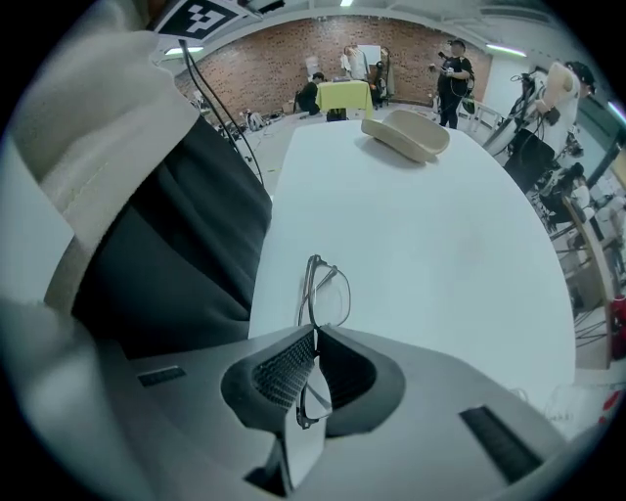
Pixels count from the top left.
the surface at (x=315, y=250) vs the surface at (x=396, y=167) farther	The surface at (x=396, y=167).
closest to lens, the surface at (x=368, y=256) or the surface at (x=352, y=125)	The surface at (x=368, y=256).
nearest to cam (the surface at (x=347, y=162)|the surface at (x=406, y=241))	The surface at (x=406, y=241).
